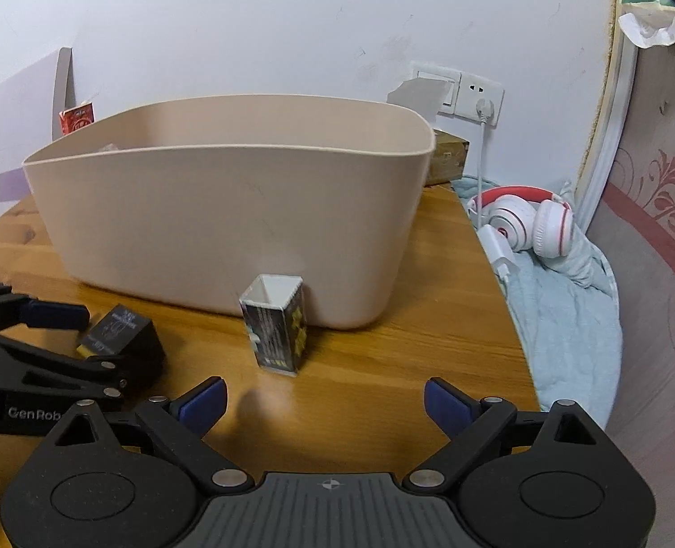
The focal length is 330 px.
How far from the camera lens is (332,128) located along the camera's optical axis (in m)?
0.310

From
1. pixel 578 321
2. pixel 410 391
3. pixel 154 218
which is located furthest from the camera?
pixel 578 321

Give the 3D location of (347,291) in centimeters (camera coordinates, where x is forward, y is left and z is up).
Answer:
(18.5, -0.6, -1.0)

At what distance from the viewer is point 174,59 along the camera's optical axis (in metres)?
0.524

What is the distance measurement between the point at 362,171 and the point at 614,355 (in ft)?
1.579

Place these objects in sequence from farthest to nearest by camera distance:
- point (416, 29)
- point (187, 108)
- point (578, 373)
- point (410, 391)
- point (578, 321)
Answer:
point (416, 29)
point (578, 321)
point (578, 373)
point (187, 108)
point (410, 391)

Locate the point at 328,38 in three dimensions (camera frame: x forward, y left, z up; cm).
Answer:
(49.6, 1.4, 42.9)

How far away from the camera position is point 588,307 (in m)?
0.389

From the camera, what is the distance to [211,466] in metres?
0.056

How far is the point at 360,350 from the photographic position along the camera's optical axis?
8.06 inches

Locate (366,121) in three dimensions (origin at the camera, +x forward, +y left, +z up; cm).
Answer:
(30.1, -2.8, 14.9)

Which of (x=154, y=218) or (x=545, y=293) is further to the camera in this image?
(x=545, y=293)

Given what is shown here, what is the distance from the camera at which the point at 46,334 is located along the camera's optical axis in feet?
0.594

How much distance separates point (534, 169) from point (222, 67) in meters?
0.653

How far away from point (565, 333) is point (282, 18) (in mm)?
687

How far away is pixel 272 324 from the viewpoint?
163 millimetres

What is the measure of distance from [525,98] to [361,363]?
2.005ft

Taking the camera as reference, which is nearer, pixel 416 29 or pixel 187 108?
pixel 187 108

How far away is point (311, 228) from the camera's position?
15.7 centimetres

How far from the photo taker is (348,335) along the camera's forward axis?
0.214 m

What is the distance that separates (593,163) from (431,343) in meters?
0.632

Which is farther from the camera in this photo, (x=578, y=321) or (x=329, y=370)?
(x=578, y=321)

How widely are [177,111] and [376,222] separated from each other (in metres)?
0.295
